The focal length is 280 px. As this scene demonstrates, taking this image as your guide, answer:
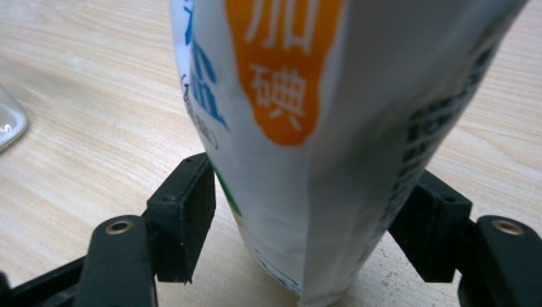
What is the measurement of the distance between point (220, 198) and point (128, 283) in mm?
94

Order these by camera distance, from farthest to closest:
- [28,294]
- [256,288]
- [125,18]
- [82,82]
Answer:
[125,18] > [82,82] > [256,288] > [28,294]

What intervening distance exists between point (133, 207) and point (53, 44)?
197 millimetres

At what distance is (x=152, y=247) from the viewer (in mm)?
64

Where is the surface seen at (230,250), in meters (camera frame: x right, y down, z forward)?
(-0.018, 0.044, 0.126)

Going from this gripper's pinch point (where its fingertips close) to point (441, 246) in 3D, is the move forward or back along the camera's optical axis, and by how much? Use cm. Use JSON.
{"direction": "back", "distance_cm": 4.4}

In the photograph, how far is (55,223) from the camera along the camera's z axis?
13.5 centimetres

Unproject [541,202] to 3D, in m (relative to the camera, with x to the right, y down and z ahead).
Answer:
(0.138, 0.025, 0.141)

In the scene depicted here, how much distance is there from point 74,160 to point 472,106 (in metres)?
0.254

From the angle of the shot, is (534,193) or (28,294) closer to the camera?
(28,294)

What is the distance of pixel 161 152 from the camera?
0.534 feet

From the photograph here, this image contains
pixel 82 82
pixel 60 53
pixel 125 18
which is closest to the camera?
pixel 82 82

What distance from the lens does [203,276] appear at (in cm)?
11.9

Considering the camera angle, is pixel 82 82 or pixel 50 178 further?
pixel 82 82

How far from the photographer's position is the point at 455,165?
15.6 cm

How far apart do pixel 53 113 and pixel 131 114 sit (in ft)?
0.174

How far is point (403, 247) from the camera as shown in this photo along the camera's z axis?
0.080 m

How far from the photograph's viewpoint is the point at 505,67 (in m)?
0.217

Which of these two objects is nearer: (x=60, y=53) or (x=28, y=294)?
(x=28, y=294)

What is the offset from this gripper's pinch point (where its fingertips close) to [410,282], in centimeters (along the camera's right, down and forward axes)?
(5.1, 4.8, 0.5)

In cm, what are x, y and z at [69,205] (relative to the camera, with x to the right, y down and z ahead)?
(-10.2, 2.7, 14.1)

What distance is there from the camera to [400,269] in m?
0.120

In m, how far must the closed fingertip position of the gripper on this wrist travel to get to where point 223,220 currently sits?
0.047

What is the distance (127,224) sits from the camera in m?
0.064

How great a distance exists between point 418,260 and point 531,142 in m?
0.154

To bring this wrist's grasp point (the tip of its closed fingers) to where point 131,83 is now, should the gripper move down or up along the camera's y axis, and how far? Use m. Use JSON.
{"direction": "up", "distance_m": 0.057}
